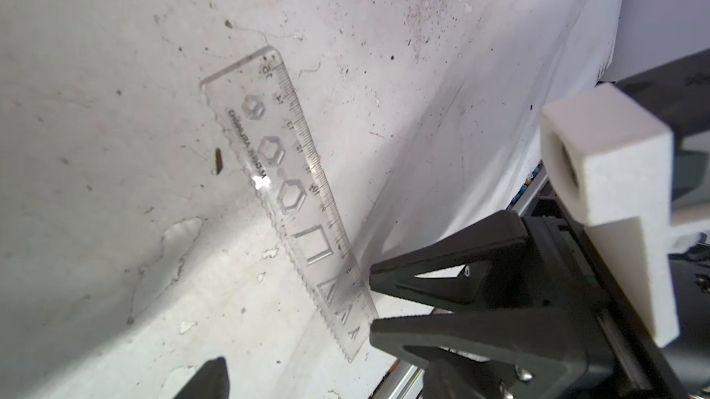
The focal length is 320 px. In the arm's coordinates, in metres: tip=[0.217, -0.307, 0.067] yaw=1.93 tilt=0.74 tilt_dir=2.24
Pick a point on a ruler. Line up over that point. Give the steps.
Ruler: pixel (250, 96)
Spot straight below the gripper: (249, 302)
Gap right in the picture ≈ 0.005 m
Gap up in the picture ≈ 0.077 m
Picture right, in the arm's axes = (cos(yaw), sin(yaw)) = (cos(1.93), sin(1.93)) = (-0.352, 0.936)
Picture up, in the arm's axes = (-sin(yaw), cos(yaw)) = (-0.936, -0.352)
Move = gap right · picture right + gap up · picture up = 0.005 · (-0.352, 0.936) + 0.077 · (-0.936, -0.352) = (-0.074, -0.022) m
Goal = tip + move = (0.217, -0.307) + (-0.074, -0.022) = (0.143, -0.329) m
Length of the move = √((-0.074)² + (-0.022)²) = 0.077 m
Lined up before moving (within 0.02 m)? 0.077 ≥ 0.02, so no
